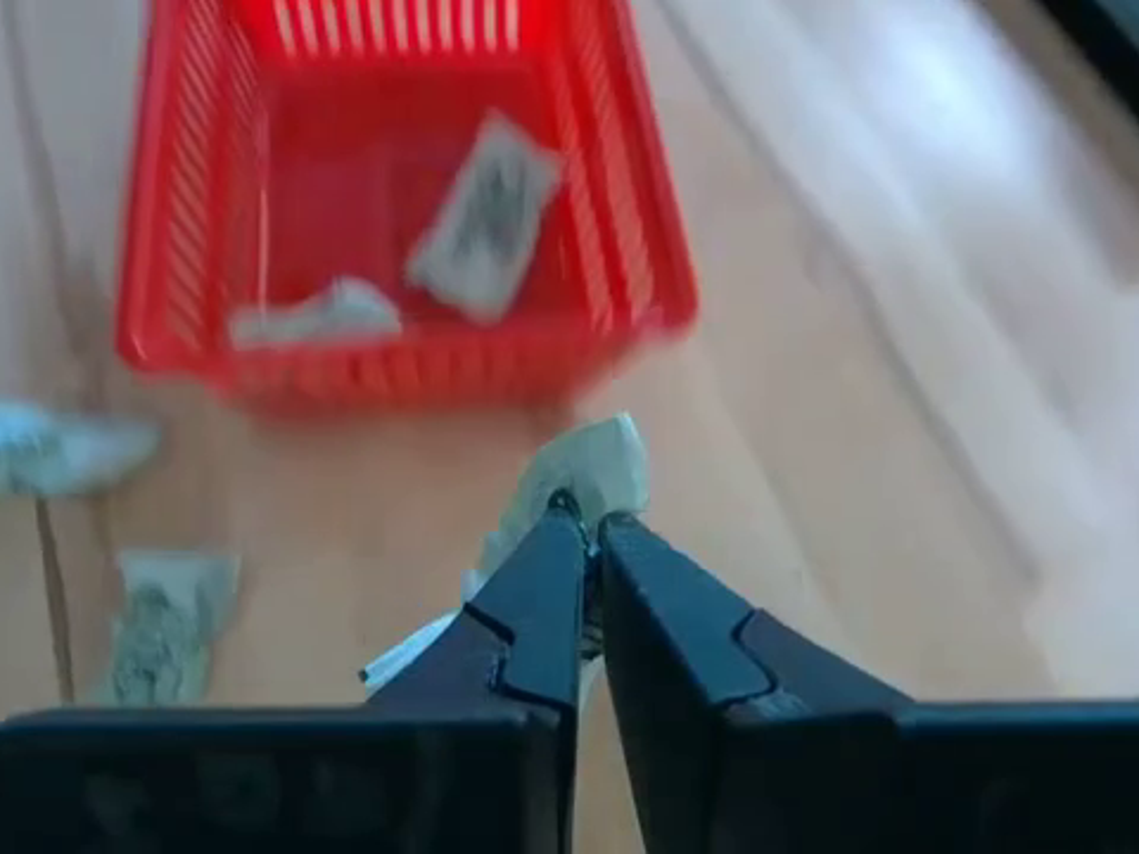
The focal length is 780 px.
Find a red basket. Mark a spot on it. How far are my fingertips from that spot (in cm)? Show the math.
Where the fingertips would meet: pixel (606, 555), depth ≈ 10.9 cm
Red basket: pixel (316, 98), depth ≈ 24.0 cm
Ahead = object depth - fingertip depth = 24.0 - 10.9 = 13.1 cm
Right of the fingertips ≈ -7.8 cm
Down from the fingertips ≈ -12.0 cm
Distance = √(ahead² + right² + down²) = √(13.1² + (-7.8)² + (-12.0)²) = 19.4 cm
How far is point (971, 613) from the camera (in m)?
0.193
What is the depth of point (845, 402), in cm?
21.4
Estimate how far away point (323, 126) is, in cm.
23.6
